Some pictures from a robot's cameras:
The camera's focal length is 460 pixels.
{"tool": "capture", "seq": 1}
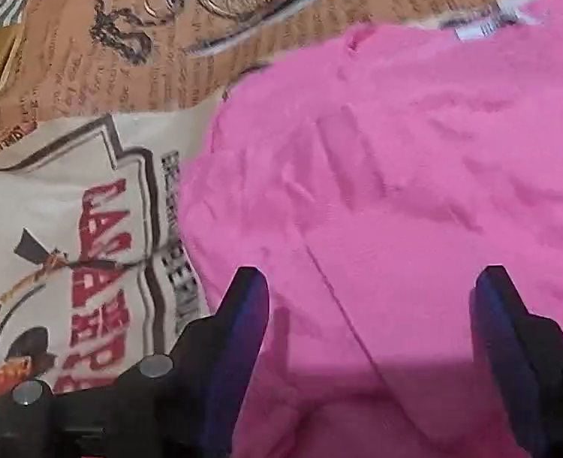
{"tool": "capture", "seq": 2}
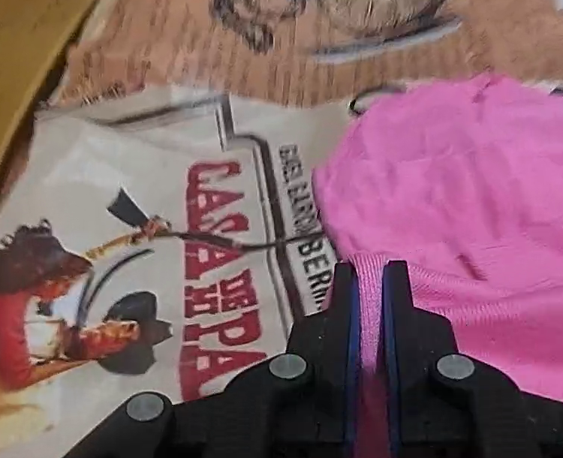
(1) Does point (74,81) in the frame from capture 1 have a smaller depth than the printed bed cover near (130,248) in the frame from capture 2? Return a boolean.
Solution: false
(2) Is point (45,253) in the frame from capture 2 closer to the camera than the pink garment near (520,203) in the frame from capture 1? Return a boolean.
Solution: false
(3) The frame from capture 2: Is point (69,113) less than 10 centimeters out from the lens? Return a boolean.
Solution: false
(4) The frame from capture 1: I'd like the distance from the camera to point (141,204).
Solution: 27.6 centimeters
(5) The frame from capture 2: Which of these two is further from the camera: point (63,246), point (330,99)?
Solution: point (330,99)
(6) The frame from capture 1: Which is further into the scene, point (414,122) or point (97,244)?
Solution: point (97,244)
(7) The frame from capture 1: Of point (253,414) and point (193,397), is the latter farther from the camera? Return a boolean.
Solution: false
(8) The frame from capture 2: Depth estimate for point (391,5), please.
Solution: 34.0 centimeters
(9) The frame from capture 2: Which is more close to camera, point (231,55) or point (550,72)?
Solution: point (550,72)
